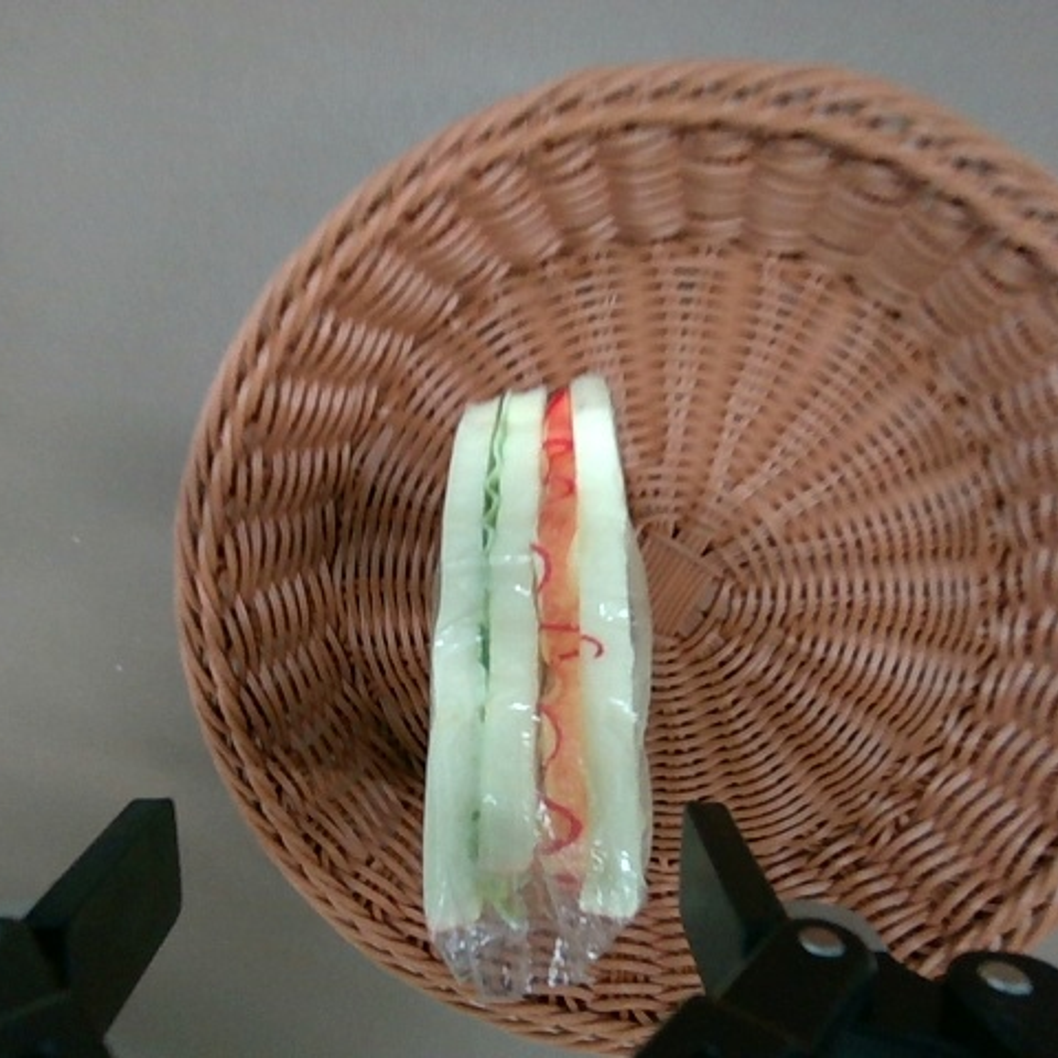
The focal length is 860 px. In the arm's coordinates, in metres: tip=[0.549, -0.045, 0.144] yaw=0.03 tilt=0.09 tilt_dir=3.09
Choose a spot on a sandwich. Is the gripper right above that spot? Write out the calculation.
Sandwich: at (536, 704)
Where the gripper would land: (458, 744)
Error right in the image: about 0.018 m
Error up in the image: about 0.008 m
Image right, in the arm's axes = (cos(yaw), sin(yaw)) = (cos(0.03), sin(0.03)) = (1.000, 0.030)
Image up, in the arm's axes = (-sin(yaw), cos(yaw)) = (-0.030, 1.000)
Move = error right * image right + error up * image up = 0.018 * (1.000, 0.030) + 0.008 * (-0.030, 1.000) = (0.018, 0.009) m
New position = tip + move = (0.549, -0.045) + (0.018, 0.009) = (0.567, -0.036) m
Length of the move = sqrt(0.018^2 + 0.009^2) = 0.02012 m
Lined up (within 0.02 m)? 0.02012 >= 0.02, so no
